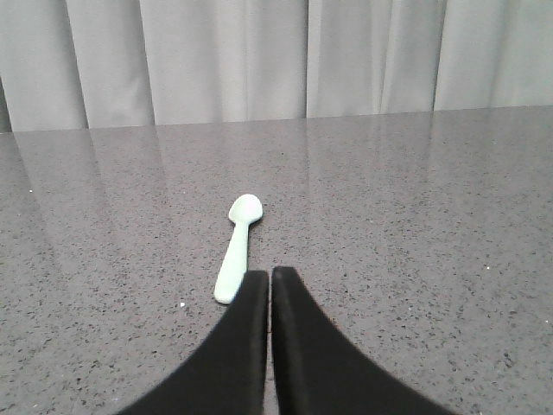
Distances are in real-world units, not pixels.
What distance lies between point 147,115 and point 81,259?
45.3cm

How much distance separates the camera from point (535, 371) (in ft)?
0.757

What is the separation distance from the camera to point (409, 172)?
0.503 meters

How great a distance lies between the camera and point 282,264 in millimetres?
337

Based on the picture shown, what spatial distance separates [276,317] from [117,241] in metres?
0.316

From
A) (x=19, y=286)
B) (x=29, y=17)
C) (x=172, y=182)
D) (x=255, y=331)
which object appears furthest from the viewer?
(x=29, y=17)

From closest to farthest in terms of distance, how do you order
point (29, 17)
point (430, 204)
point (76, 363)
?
1. point (76, 363)
2. point (430, 204)
3. point (29, 17)

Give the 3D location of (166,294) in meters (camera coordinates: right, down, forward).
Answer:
(-0.072, 0.076, 0.310)

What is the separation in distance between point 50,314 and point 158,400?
0.275 meters

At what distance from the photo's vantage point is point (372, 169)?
0.518 metres

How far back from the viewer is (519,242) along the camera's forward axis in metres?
0.351

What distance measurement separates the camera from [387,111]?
30.23 inches

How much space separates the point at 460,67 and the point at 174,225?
585mm

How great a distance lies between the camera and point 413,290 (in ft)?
0.986

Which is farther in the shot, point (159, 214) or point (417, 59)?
point (417, 59)

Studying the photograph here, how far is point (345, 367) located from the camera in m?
0.072

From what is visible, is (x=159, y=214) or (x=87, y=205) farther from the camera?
(x=87, y=205)

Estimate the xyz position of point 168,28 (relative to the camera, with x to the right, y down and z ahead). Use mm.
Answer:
(-161, -264, 708)

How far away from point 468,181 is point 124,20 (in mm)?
574

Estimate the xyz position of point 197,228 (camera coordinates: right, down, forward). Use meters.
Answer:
(-0.064, 0.037, 0.399)

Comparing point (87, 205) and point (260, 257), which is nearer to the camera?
point (260, 257)

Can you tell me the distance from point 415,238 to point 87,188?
36.5 cm

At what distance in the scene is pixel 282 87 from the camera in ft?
2.469
